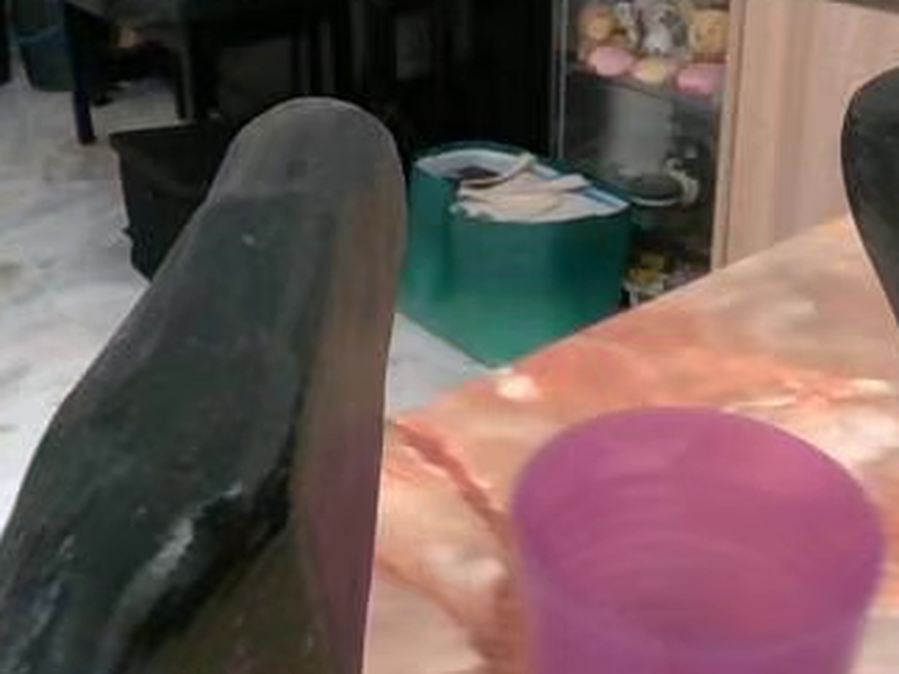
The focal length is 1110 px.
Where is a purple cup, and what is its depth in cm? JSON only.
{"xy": [720, 500], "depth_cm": 23.5}
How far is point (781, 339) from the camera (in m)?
0.44
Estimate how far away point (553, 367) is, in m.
0.42
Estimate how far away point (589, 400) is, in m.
0.40
